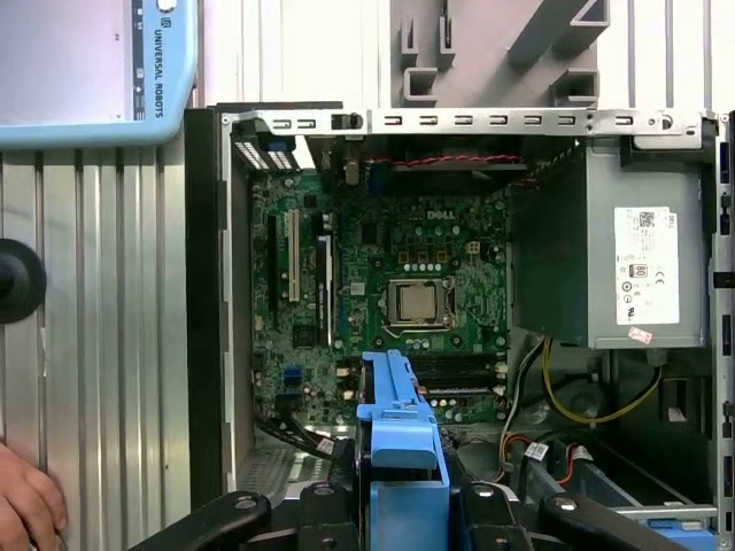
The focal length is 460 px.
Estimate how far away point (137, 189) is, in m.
0.45
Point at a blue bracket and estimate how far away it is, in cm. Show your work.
Pixel: (409, 507)
Edges: (371, 454), (441, 448)
Span in pixels = √((441 - 371)² + (454 - 448)²) = 70 px
True span ≈ 2.0 cm
Depth = focal length · true span / span in pixels = 460 · 2.0 / 70 = 13.1 cm
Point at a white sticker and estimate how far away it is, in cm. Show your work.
Pixel: (647, 232)
Edges: (645, 208), (648, 324)
Span in pixels = √((648 - 645)² + (324 - 208)²) = 116 px
True span ≈ 7.7 cm
Depth = focal length · true span / span in pixels = 460 · 7.7 / 116 = 30.5 cm
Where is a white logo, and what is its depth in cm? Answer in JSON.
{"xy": [432, 215], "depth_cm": 43.7}
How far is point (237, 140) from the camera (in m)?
0.31
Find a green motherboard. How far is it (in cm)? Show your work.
Pixel: (358, 270)
Edges: (254, 299), (507, 299)
Span in pixels = 507 - 254 = 253 px
True span ≈ 24.2 cm
Depth = focal length · true span / span in pixels = 460 · 24.2 / 253 = 44.0 cm
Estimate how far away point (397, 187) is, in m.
0.37
